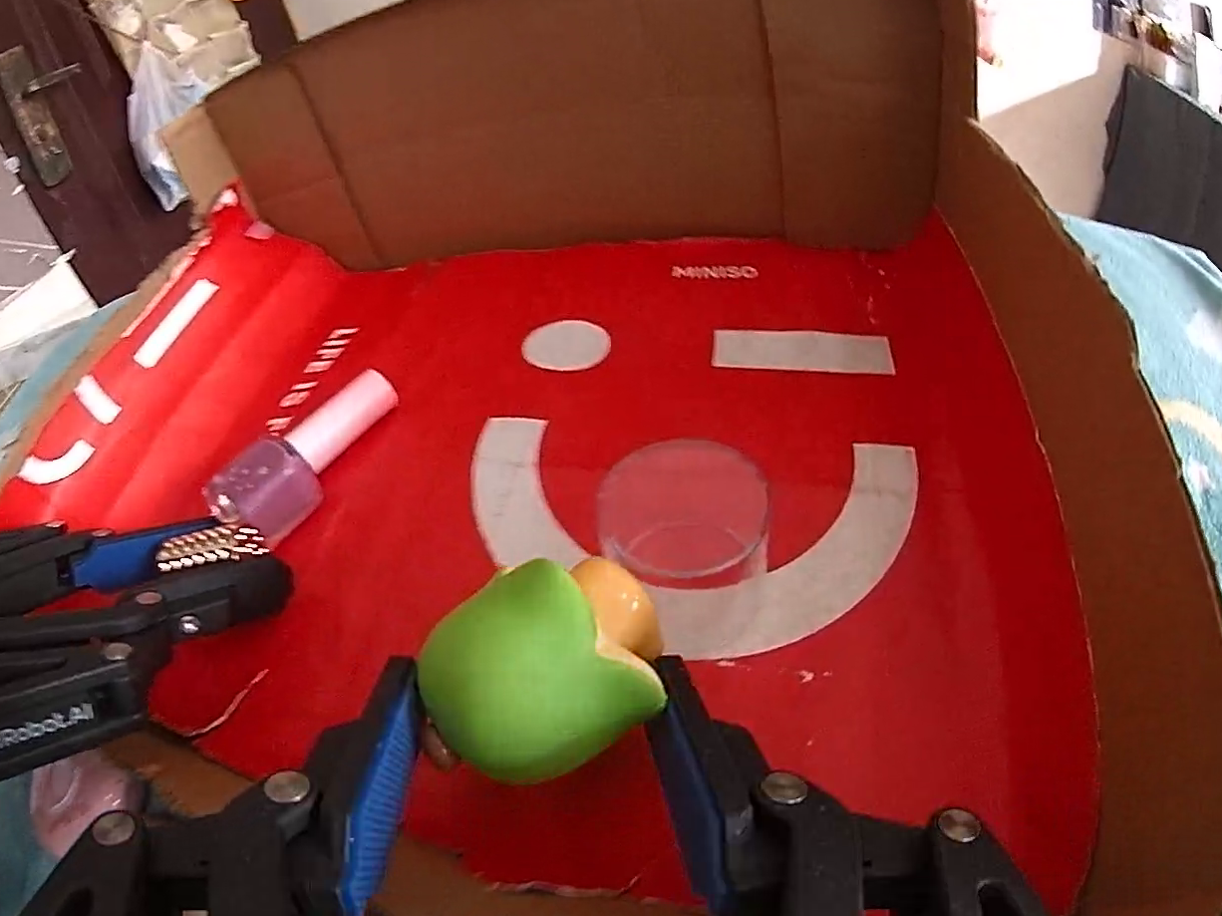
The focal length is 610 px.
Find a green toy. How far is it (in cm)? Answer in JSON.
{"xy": [528, 687], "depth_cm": 9.5}
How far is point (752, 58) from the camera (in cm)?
17.3
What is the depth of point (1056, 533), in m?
0.105
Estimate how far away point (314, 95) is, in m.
0.232
